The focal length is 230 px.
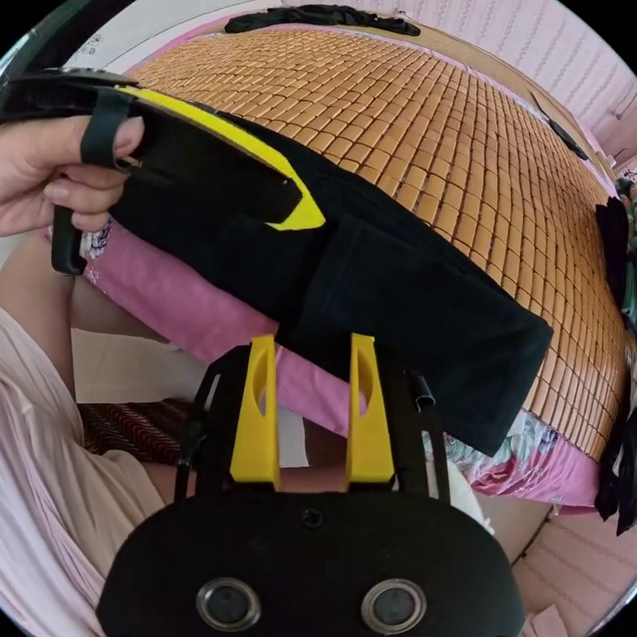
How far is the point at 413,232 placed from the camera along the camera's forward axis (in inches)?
7.03

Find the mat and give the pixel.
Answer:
(410, 123)

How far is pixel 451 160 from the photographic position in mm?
209

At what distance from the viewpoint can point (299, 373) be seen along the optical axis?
17.0cm

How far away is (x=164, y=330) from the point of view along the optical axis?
0.191 metres

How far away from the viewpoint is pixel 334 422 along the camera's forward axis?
17.6 centimetres

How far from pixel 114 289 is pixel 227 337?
0.165m

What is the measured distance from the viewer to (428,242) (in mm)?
177

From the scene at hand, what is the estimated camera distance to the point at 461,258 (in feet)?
0.574

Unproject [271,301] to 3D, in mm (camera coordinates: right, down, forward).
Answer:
(-36, -13, 172)

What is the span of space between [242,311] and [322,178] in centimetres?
14.0

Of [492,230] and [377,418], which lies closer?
[377,418]

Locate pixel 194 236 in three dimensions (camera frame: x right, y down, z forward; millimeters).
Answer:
(-104, -72, 173)

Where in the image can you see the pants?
[410, 303]

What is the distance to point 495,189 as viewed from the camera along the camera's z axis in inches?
7.83

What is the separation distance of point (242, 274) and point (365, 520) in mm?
171

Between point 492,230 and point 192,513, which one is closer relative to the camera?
point 192,513

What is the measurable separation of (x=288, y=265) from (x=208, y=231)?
0.076 m

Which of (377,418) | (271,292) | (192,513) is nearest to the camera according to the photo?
(192,513)
